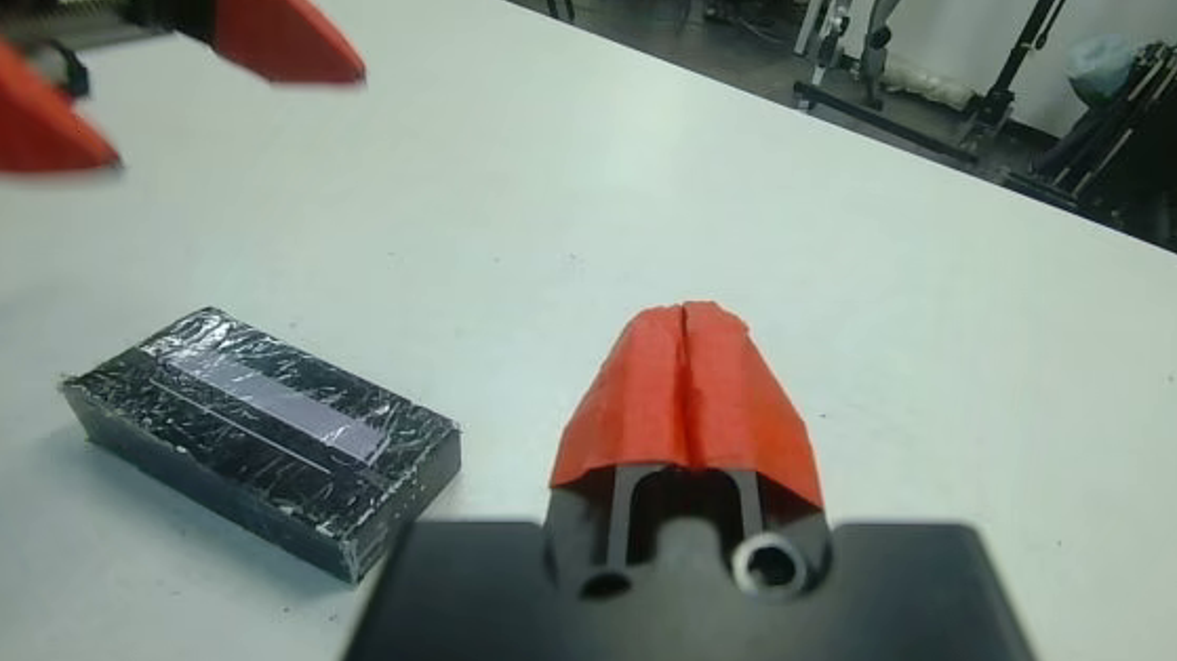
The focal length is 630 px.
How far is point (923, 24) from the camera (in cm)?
310.8
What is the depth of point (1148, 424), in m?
0.36
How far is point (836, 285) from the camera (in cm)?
39.7
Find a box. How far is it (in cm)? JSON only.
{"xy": [268, 443], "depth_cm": 20.2}
